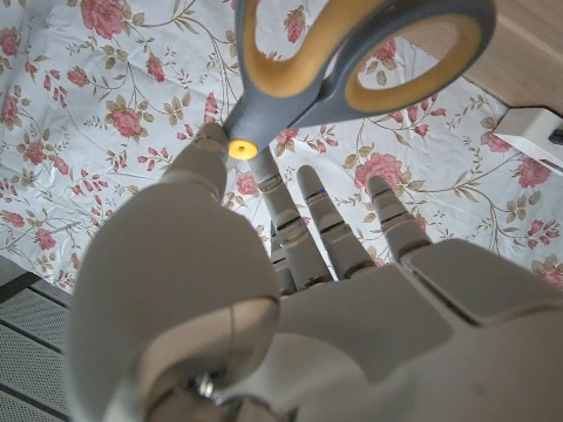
nearest pick (the spot at pixel (433, 128), the spot at pixel (38, 375)) - The spot at pixel (433, 128).
nearest pick (the spot at pixel (549, 87), the spot at pixel (68, 53)) - The spot at pixel (549, 87).
nearest pick (the spot at pixel (365, 215), the spot at pixel (6, 219)) - The spot at pixel (365, 215).
distance camera to the spot at pixel (435, 133) - 472 millimeters.
the spot at pixel (435, 133) ↔ the spot at pixel (68, 53) distance - 723 millimeters.
